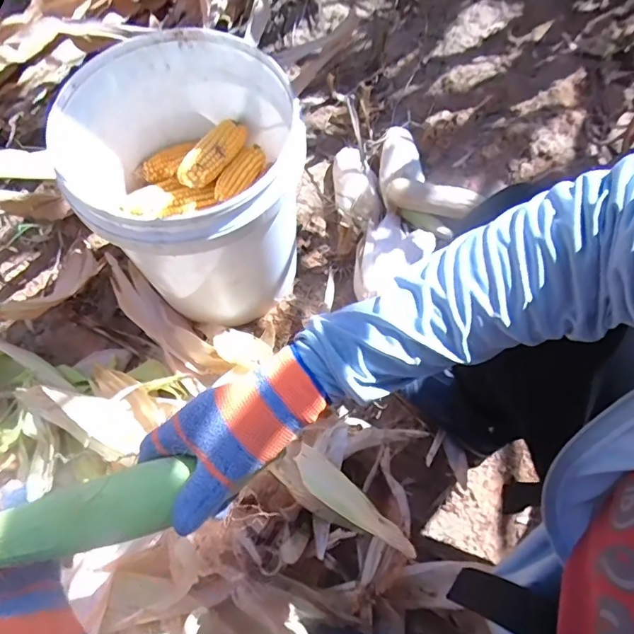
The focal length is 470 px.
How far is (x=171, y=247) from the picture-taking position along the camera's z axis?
1.691ft

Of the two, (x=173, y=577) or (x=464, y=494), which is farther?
(x=464, y=494)

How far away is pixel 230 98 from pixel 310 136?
34.6 centimetres

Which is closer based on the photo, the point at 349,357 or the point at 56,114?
the point at 349,357

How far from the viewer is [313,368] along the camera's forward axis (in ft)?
0.978

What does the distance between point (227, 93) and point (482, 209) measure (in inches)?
18.36

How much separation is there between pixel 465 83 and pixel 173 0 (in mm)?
657

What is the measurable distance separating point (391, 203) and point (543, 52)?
0.606 meters

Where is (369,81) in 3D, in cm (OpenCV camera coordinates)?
(12.2, -55.2, 110.3)

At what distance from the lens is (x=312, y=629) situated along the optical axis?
1.982 feet

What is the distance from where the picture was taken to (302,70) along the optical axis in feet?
3.410

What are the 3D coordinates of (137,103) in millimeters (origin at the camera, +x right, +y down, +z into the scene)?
(-246, -292, 644)

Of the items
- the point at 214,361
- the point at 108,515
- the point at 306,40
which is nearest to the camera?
the point at 108,515

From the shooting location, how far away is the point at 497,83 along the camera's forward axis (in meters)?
1.020

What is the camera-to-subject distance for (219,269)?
0.627 meters

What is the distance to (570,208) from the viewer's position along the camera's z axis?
0.261 m

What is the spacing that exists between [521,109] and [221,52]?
0.648m

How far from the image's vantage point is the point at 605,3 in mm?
1246

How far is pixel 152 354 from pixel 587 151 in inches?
36.06

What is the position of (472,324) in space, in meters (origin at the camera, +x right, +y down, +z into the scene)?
(0.097, 0.005, 0.292)

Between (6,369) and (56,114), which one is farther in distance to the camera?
(6,369)

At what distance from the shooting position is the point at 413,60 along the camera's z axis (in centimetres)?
110.8

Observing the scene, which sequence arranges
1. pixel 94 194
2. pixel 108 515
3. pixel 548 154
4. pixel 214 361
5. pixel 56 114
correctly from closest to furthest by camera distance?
pixel 108 515 → pixel 56 114 → pixel 94 194 → pixel 214 361 → pixel 548 154
